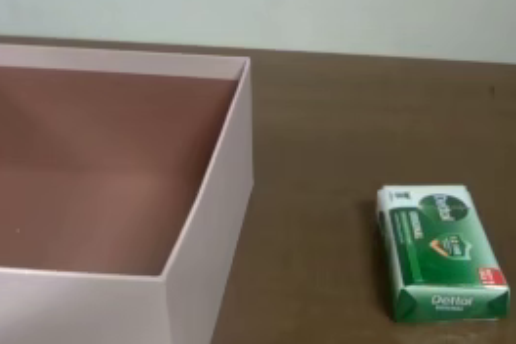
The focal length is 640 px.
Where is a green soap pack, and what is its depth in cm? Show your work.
Location: (448, 278)
Edges: (387, 255), (491, 249)
Apparent size = √((491 - 387)² + (255 - 249)²) = 104 px
True size ≈ 5.5 cm
Depth = focal length × true size / apparent size = 640 × 5.5 / 104 = 33.8 cm
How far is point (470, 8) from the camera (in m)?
0.597
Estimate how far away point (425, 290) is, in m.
0.311
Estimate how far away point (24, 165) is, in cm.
43.5
